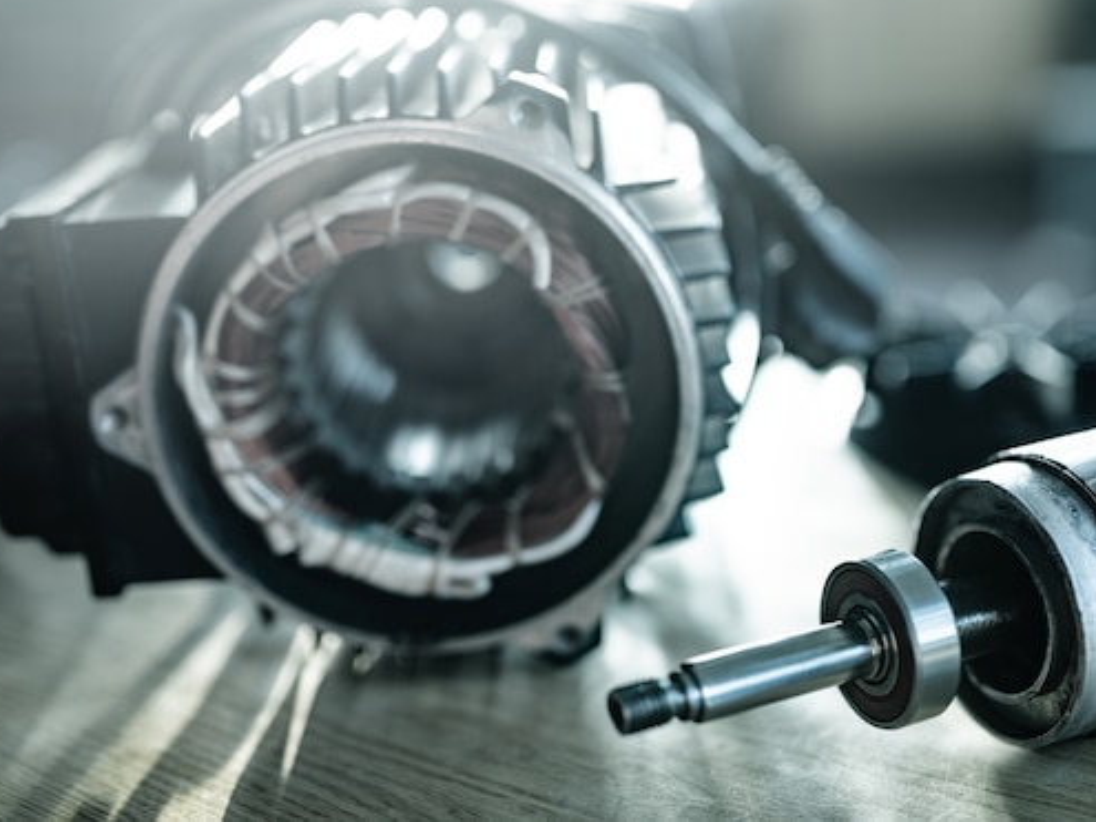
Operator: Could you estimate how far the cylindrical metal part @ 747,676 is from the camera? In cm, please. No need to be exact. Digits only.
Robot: 39
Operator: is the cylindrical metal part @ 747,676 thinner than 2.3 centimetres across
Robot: Yes.
